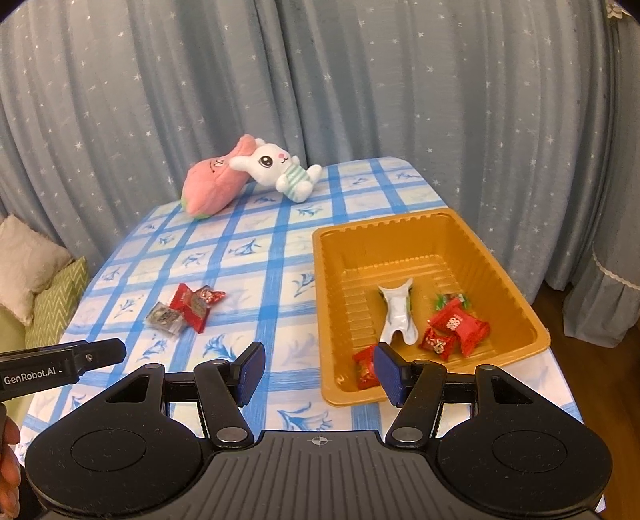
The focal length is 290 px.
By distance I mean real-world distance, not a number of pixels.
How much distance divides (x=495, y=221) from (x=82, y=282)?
1.64m

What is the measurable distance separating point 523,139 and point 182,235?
44.21 inches

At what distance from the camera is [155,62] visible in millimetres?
622

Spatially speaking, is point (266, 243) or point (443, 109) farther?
point (443, 109)

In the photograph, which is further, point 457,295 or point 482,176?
point 482,176

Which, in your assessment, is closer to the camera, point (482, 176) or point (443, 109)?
point (443, 109)

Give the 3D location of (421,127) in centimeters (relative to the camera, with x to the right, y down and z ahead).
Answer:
(31.3, -45.9, 80.1)

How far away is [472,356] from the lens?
29.5cm

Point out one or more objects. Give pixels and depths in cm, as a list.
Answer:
- golden tray (492,281): 30.5 cm

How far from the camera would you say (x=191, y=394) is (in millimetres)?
83

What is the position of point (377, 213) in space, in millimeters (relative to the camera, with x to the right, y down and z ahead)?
(114, -124, 562)

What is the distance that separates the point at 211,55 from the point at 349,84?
429mm

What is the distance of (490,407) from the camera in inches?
2.42

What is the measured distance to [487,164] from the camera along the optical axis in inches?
36.12

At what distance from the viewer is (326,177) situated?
0.76m

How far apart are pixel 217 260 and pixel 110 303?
0.25 m

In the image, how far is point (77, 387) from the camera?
0.35 meters

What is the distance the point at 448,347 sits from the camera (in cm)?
29.3
